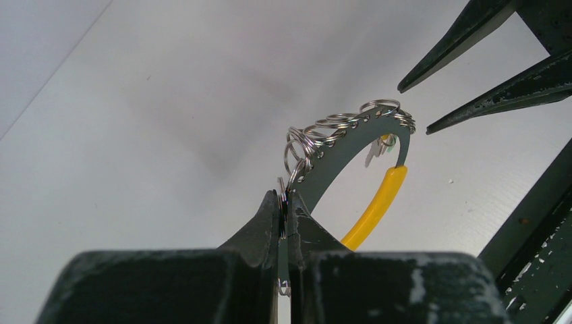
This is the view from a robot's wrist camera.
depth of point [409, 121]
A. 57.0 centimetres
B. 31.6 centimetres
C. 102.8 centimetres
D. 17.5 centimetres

D

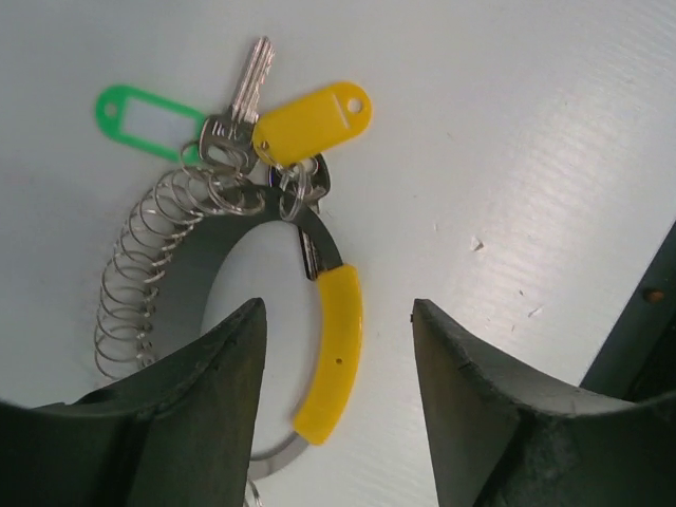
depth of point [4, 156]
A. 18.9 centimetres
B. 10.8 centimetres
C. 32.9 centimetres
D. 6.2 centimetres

A

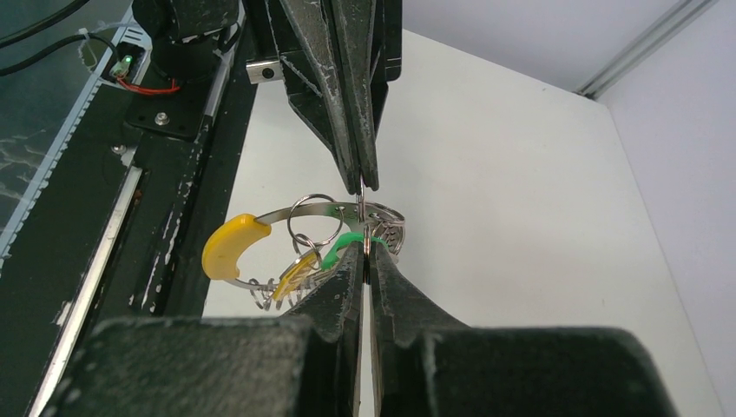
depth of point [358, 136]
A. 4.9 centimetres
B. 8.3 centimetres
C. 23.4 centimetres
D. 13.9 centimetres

D

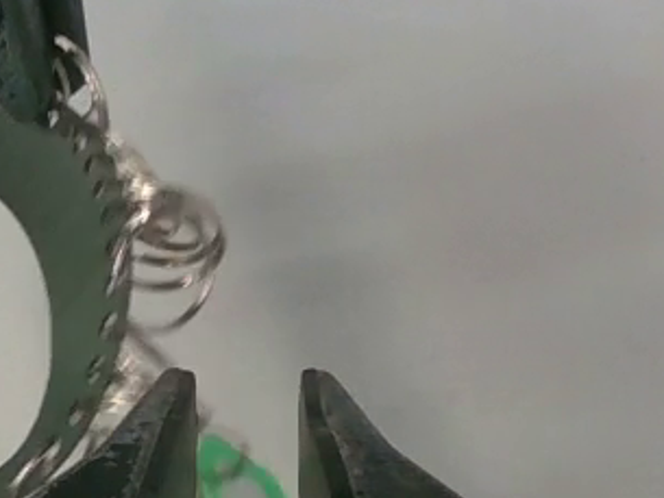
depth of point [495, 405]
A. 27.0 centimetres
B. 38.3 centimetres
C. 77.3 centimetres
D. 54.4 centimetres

B

